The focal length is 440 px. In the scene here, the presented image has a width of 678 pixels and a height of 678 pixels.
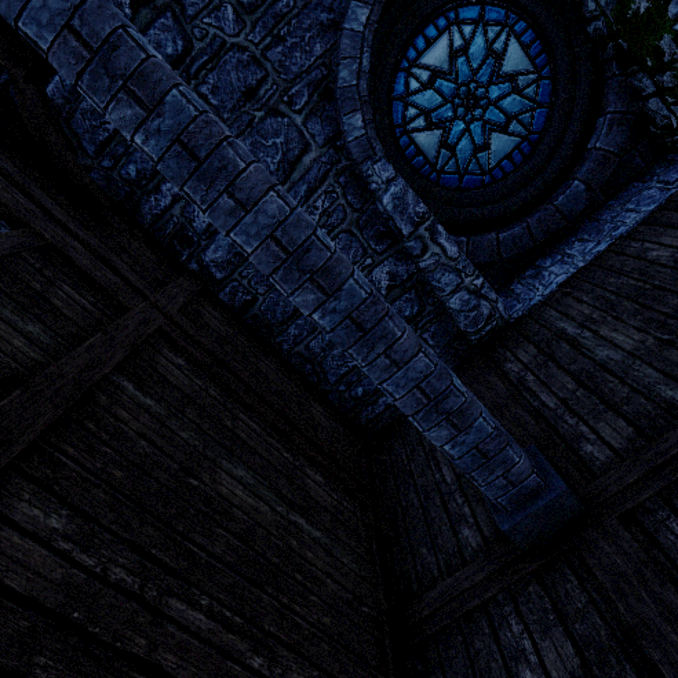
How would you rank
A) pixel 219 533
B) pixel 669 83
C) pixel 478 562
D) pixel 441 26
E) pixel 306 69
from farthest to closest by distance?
pixel 441 26, pixel 669 83, pixel 306 69, pixel 478 562, pixel 219 533

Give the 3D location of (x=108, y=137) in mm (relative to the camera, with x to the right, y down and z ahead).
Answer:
(-2384, -2074, 4697)

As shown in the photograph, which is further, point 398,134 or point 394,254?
point 398,134

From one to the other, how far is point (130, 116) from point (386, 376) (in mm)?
1873

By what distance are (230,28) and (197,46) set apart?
365mm

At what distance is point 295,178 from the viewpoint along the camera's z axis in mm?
4874

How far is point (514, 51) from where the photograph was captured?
5525mm

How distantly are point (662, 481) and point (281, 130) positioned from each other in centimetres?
453

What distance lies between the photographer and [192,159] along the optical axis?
2.21 metres

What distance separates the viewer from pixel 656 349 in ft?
11.9

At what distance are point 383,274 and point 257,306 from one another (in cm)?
156

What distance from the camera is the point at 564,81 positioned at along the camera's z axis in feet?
18.3

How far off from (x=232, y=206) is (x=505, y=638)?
3165 millimetres

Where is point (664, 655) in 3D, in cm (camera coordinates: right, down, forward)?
(167, 162, 216)

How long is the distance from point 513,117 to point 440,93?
1.00 metres

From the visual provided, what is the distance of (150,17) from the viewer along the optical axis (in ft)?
14.3

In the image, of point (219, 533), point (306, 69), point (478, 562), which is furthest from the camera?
point (306, 69)

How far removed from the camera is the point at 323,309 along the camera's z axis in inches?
98.2

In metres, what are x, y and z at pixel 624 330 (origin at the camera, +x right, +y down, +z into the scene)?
(2.64, -0.07, 4.05)

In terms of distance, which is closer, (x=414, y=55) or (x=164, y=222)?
(x=164, y=222)

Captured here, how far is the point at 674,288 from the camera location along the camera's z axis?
13.1 feet

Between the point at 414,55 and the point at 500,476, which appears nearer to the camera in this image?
the point at 500,476

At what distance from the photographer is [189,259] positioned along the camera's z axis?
202 inches
